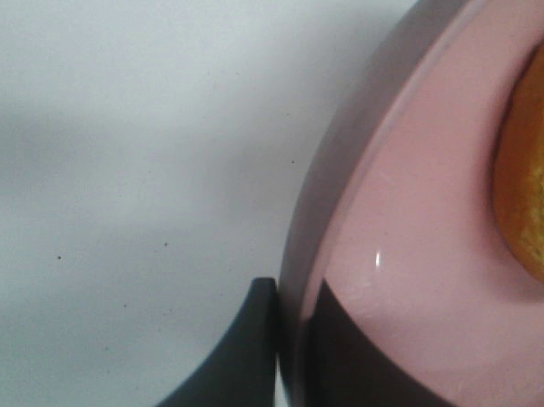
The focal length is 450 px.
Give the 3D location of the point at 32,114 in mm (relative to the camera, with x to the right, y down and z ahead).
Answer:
(-84, -31, 161)

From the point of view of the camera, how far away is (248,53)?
18.8cm

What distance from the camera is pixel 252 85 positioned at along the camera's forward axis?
19.4cm

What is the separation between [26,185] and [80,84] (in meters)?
0.042

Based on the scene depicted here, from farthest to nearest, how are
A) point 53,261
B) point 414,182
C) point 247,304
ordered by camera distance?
point 53,261 → point 414,182 → point 247,304

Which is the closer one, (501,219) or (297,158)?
(501,219)

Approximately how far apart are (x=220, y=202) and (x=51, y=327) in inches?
3.44

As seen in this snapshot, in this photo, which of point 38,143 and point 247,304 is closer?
point 247,304

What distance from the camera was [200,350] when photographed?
0.237 meters

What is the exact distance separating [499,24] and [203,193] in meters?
0.133

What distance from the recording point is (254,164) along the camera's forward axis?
21.0cm

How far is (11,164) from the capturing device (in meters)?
0.165

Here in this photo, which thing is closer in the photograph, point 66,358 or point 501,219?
point 501,219

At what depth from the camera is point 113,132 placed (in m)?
0.176

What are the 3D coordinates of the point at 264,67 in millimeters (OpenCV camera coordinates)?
(-3, -59, 194)

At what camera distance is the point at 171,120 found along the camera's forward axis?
0.183 m

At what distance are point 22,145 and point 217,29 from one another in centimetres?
8.4

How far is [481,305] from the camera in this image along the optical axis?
5.89 inches

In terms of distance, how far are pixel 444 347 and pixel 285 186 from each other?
0.345ft

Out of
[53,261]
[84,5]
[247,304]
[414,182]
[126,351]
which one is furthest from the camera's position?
[126,351]

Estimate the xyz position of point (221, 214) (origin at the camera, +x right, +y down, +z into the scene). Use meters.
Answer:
(-0.024, 0.005, 0.211)

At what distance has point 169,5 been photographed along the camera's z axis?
16.8 centimetres

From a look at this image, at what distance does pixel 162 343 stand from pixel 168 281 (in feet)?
0.111
